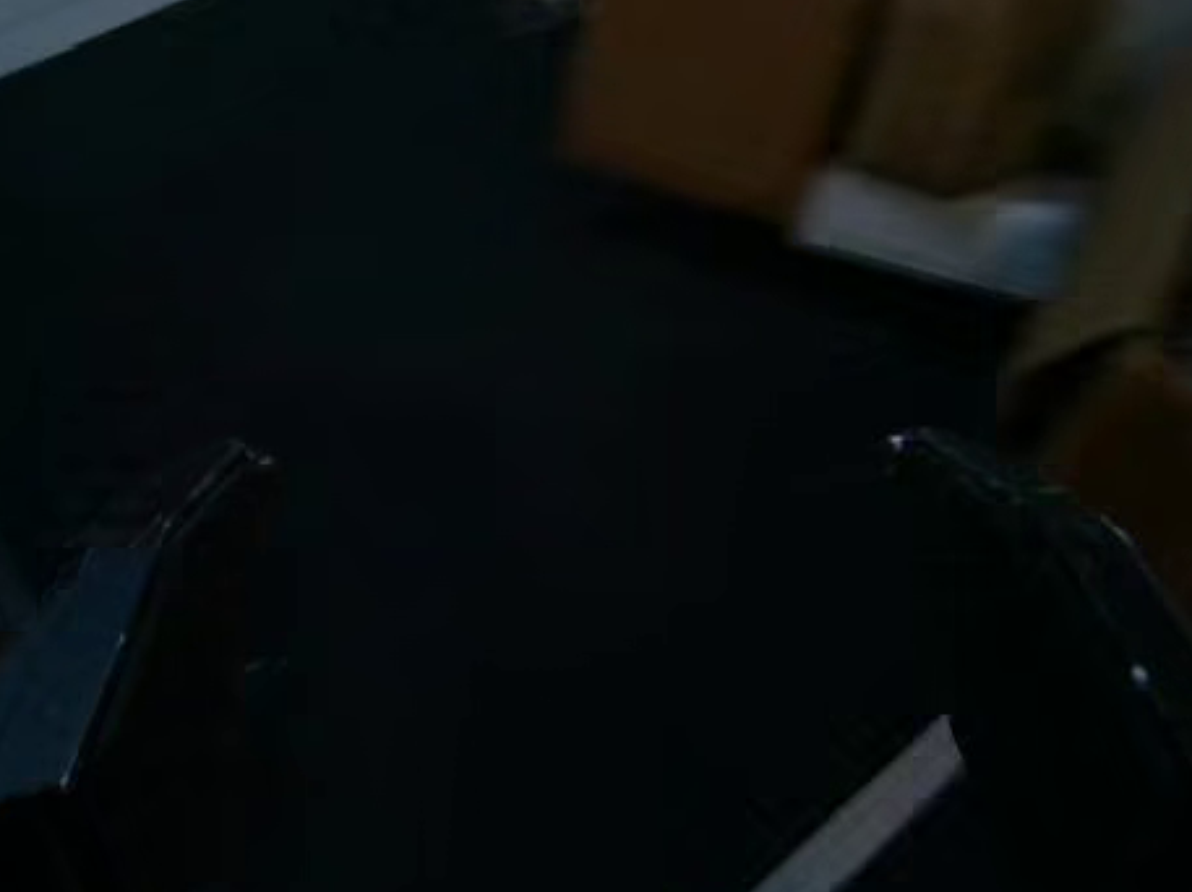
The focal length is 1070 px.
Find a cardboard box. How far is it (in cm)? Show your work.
Pixel: (718, 45)
Endpoints: (582, 38), (836, 101)
Span in the image = √((836 − 582)² + (101 − 38)²) = 262 px
Real span ≈ 24.4 cm
Depth = focal length × real span / span in the image = 1070 × 24.4 / 262 = 99.6 cm
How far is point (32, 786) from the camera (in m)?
0.064
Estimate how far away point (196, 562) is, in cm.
8.6
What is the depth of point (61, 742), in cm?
6.7
